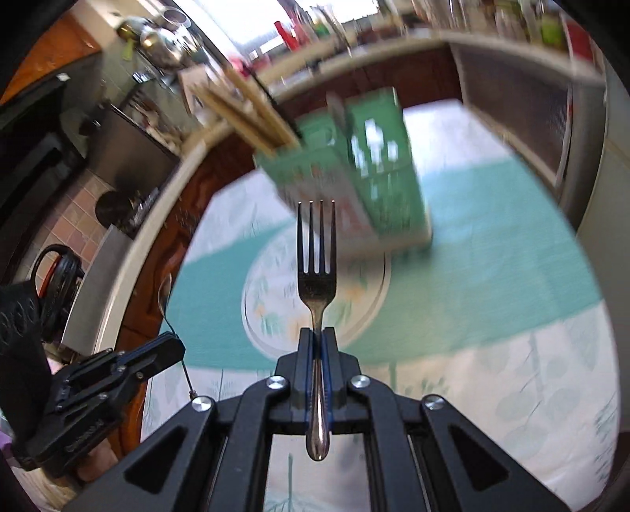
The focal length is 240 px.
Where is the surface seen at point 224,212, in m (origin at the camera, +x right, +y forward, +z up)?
(-0.206, 0.507, 0.133)

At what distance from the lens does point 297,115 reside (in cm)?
78.3

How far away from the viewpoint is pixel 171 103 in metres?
0.767

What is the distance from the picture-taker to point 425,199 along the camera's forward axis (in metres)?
0.258

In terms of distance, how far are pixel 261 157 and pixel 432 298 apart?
200mm

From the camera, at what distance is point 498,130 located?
0.502m

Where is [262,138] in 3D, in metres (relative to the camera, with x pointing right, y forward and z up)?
(-0.049, 0.195, 0.123)

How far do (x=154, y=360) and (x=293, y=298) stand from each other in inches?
6.57

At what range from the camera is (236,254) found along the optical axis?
0.385 m

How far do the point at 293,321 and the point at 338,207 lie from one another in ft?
0.429

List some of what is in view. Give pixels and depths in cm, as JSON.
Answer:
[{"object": "fork", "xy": [317, 287], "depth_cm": 12.6}]

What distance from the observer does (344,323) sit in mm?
228

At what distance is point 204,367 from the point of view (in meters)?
0.287

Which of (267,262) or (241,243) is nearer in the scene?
(267,262)

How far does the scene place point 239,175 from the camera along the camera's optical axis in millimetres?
985

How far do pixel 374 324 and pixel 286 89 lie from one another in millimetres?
873

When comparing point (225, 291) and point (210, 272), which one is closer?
point (225, 291)

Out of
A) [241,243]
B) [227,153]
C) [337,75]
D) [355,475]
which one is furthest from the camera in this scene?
[227,153]
